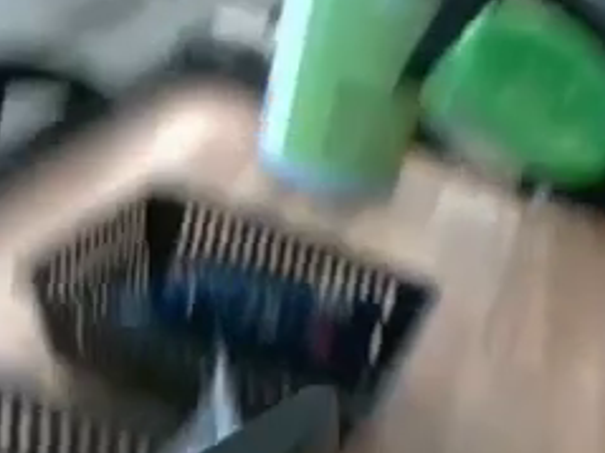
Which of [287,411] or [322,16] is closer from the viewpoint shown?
[287,411]

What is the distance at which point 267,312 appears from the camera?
0.374m

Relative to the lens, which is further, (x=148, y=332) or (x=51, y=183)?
(x=51, y=183)

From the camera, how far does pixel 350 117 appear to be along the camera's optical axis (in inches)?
21.72

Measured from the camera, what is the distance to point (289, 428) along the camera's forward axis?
0.092 m

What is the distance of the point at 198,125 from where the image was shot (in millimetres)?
635

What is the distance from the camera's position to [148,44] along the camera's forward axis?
10.941 ft

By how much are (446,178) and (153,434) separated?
1.353 feet

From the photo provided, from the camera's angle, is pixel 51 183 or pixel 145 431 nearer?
pixel 145 431

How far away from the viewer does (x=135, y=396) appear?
35.9cm

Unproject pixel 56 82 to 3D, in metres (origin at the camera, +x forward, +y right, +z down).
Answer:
(0.577, -0.156, -0.092)

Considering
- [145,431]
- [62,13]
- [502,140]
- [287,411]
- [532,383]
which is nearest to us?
[287,411]

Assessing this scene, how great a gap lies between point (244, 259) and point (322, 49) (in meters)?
0.176

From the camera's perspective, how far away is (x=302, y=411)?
0.097 meters

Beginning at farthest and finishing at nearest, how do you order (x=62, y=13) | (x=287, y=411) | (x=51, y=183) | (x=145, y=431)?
1. (x=62, y=13)
2. (x=51, y=183)
3. (x=145, y=431)
4. (x=287, y=411)

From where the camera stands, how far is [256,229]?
42.1 centimetres

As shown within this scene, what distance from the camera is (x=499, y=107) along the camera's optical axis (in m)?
0.156

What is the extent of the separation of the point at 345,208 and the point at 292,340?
0.201 metres

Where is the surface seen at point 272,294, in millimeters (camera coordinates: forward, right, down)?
(375, -13, 31)

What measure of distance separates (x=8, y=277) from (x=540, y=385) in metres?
0.278

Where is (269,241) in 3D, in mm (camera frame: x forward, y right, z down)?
(419, -15, 8)

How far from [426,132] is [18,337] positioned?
1.320 ft

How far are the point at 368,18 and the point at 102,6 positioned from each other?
10.848 feet
